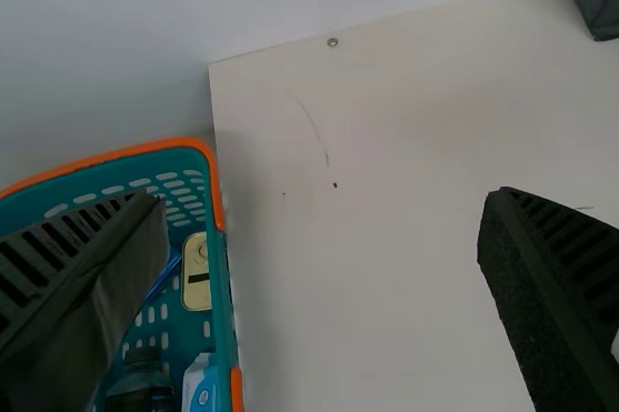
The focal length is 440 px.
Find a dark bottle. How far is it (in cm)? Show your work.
Position in the image: (140, 402)
Endpoints: (108, 390), (172, 390)
Size in pixels = 172 - 108 = 64 px
Actual size ≈ 6.9 cm
Depth = focal length · actual size / size in pixels = 440 · 6.9 / 64 = 47.4 cm
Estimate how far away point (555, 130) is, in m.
0.486
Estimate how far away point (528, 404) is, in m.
0.368
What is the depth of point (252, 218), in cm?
47.5
